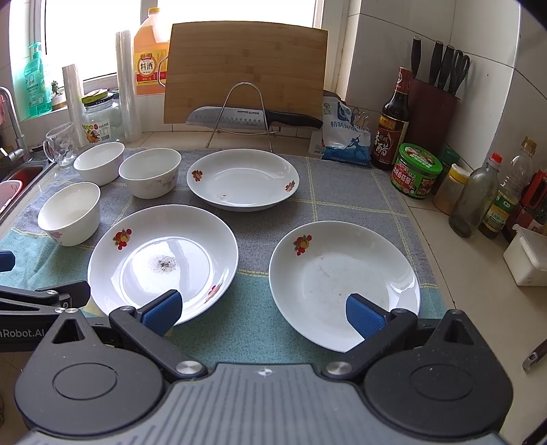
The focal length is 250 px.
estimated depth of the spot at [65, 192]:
317 millimeters
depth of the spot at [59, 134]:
411 millimeters
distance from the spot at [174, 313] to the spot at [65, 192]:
356 millimeters
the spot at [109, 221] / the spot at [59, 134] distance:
315 millimeters
